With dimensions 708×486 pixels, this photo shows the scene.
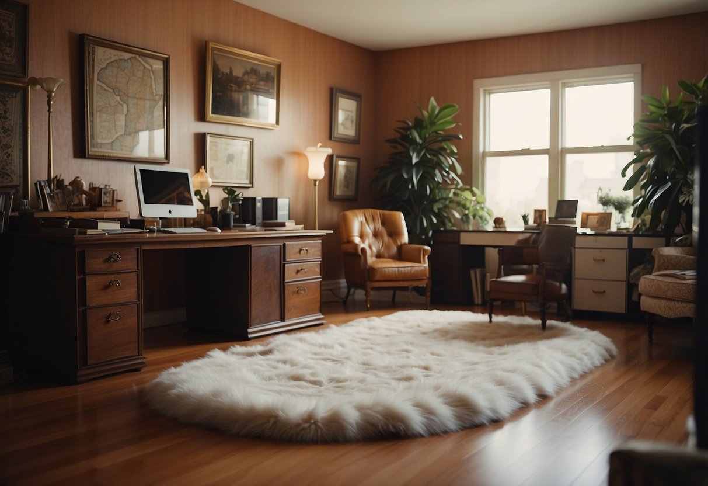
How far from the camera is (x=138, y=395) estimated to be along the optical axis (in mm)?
3127

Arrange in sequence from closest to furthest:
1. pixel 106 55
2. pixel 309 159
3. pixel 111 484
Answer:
pixel 111 484 → pixel 106 55 → pixel 309 159

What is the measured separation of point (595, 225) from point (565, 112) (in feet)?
4.04

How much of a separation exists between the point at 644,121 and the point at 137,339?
4.42 m

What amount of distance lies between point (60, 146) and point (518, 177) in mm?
4399

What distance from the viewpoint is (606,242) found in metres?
5.51

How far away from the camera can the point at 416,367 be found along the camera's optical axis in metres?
3.49

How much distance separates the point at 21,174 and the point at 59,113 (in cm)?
50

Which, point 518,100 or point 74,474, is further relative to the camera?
point 518,100

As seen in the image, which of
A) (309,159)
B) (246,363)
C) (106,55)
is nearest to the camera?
(246,363)

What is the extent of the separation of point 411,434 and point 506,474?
47 cm

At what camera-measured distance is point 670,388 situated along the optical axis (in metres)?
3.29

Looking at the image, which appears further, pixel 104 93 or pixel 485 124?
pixel 485 124

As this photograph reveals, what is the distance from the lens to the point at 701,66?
564 centimetres

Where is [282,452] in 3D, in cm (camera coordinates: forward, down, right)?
(238, 77, -26)

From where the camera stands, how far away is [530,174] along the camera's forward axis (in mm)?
6617

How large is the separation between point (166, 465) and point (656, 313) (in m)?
3.47

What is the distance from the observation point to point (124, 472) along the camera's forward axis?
2166mm

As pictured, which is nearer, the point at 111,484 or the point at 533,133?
the point at 111,484

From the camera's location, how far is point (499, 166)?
6.80 m

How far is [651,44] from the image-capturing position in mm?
5879

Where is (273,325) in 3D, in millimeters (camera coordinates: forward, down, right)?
(4699, 604, -589)

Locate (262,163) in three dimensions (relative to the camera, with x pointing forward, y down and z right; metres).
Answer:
(5.79, -0.71, -0.83)
